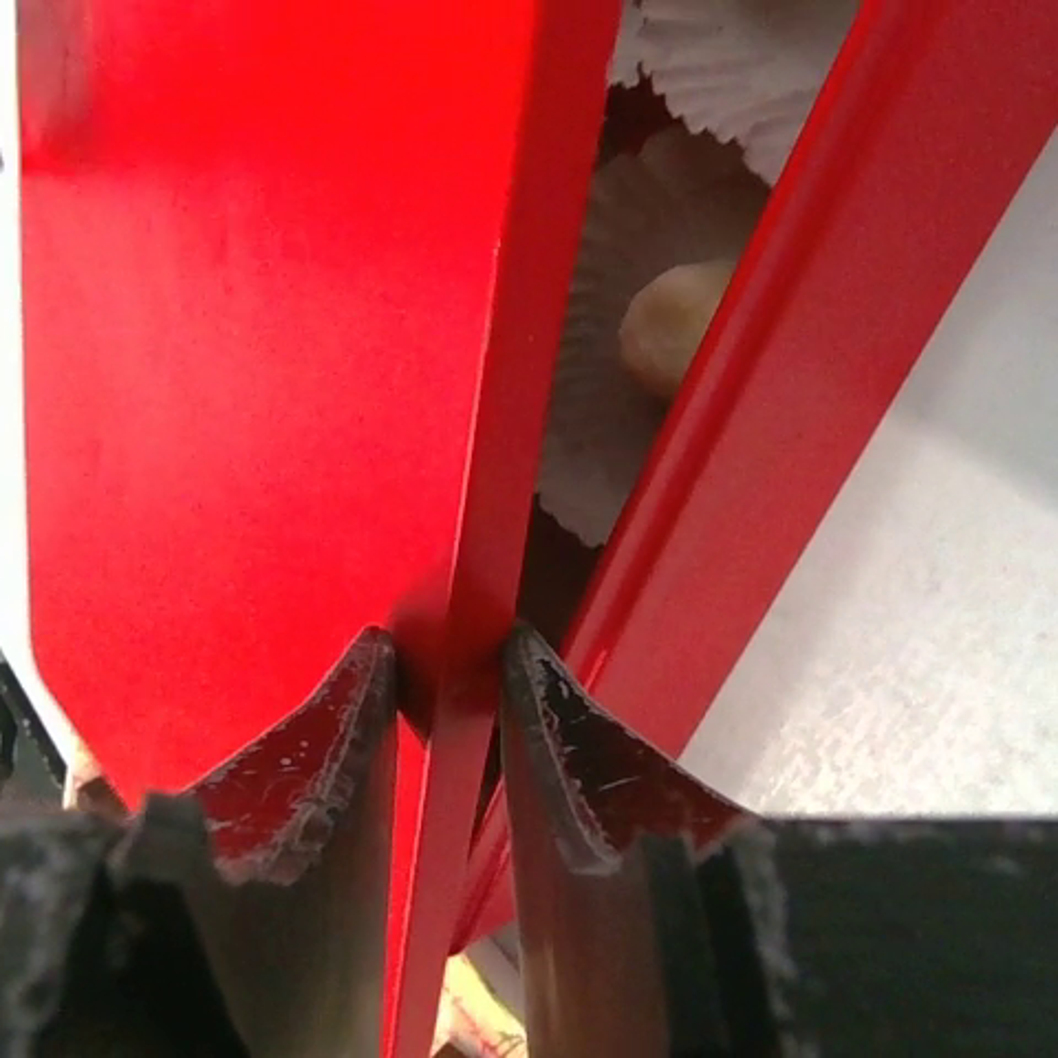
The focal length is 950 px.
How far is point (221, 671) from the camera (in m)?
0.20
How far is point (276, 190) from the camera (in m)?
0.15
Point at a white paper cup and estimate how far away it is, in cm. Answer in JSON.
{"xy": [746, 67], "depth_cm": 16.3}
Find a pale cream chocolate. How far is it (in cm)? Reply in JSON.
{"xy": [673, 320], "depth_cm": 17.8}
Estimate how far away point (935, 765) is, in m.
0.17
